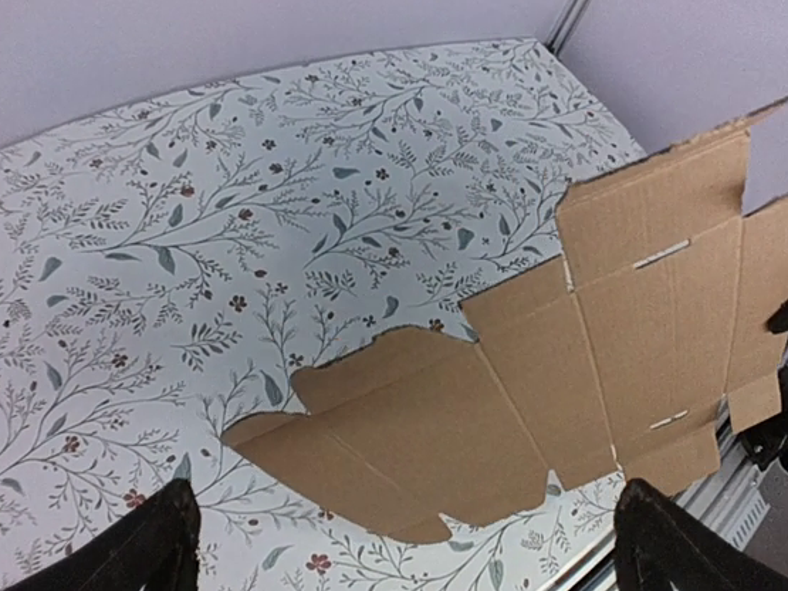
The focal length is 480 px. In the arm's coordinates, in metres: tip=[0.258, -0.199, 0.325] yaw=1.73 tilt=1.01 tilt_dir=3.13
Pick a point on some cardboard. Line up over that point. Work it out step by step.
Cardboard: at (604, 364)
Spot straight below the gripper: (301, 526)
Error right in the image ≈ 0.131 m
Error up in the image ≈ 0.078 m
Image right, in the arm's axes = (cos(yaw), sin(yaw)) = (cos(1.73), sin(1.73)) = (-0.159, 0.987)
Image up, in the arm's axes = (-sin(yaw), cos(yaw)) = (-0.987, -0.159)
Move = error right · image right + error up · image up = 0.131 · (-0.159, 0.987) + 0.078 · (-0.987, -0.159) = (-0.098, 0.117) m
Target = tip + move = (0.258, -0.199) + (-0.098, 0.117) = (0.160, -0.082) m
Length of the move = √((-0.098)² + 0.117²) = 0.153 m
Lined up before the move (within 0.02 m)? 0.153 ≥ 0.02, so no
